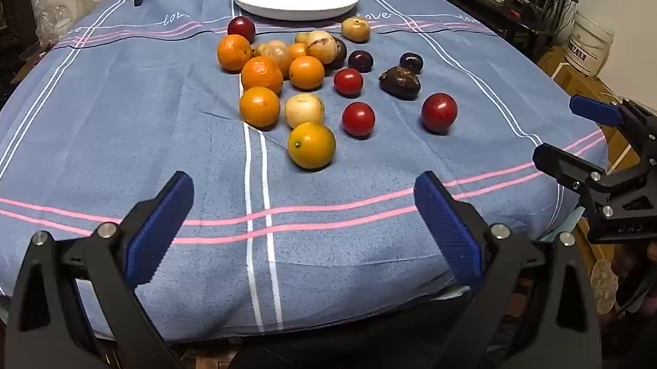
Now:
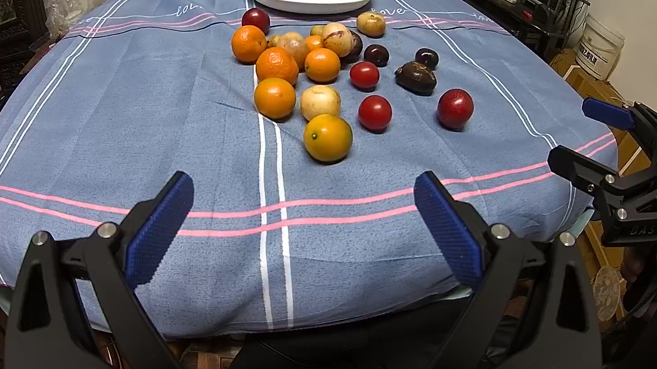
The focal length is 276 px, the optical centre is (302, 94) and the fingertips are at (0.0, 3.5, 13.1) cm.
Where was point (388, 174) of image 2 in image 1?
[371, 179]
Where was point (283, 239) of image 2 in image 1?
[268, 245]
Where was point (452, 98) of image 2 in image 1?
[435, 102]
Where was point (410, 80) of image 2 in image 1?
[394, 85]
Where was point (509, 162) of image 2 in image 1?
[495, 164]
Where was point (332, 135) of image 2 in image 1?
[315, 143]
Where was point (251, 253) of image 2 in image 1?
[238, 259]
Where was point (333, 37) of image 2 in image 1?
[317, 44]
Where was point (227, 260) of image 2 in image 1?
[216, 266]
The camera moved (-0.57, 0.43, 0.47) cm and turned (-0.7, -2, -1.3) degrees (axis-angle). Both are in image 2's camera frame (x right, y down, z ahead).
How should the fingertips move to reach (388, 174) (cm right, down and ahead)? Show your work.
Same point in image 1: (371, 179)
Lens distortion: small
Without the rotation = (371, 179) rotated by (0.7, 2, 1.3) degrees = (379, 178)
Parallax in x = 379 - 388 = -9 px, too small to triangulate
Depth by eye: about 19.4 cm
Right of the camera: about 6.4 cm
Down from the camera: about 6.0 cm
From the fingertips = (right, down, depth) - fingertips = (6.4, 6.0, 19.4) - (0.0, 3.5, 13.1) = (6.4, 2.5, 6.3) cm
Would the fingertips close on that exact spot? no
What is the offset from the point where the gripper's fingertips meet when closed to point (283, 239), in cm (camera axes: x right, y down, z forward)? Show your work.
Same point in image 1: (268, 245)
Lens distortion: too large to triangulate
Depth by eye: about 14.4 cm
Right of the camera: about -1.1 cm
Down from the camera: about 8.4 cm
From the fingertips = (right, down, depth) - fingertips = (-1.1, 8.4, 14.4) - (0.0, 3.5, 13.1) = (-1.1, 4.9, 1.3) cm
Would the fingertips close on that exact spot? no
